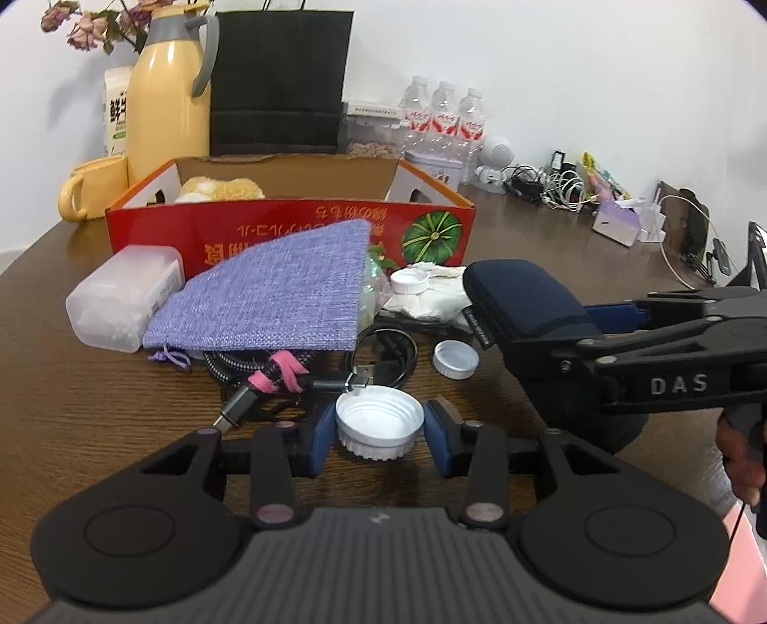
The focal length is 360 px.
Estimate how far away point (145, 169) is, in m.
0.410
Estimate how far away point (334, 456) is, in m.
0.171
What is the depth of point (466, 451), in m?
0.104
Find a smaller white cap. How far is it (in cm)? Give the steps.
Position in the image: (456, 359)
Opposite edges: (434, 352), (476, 367)
Apparent span = √((476 − 434)² + (367 − 352)²) = 45 px
Physical span ≈ 3.0 cm
Depth = focal length × physical span ÷ apparent span = 360 × 3.0 ÷ 45 = 24.0 cm
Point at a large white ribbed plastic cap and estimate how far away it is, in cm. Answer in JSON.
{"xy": [380, 426], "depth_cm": 14.4}
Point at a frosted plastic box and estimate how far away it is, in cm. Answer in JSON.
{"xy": [120, 303], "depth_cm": 18.8}
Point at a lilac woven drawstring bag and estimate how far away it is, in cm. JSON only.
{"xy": [278, 298], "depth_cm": 19.8}
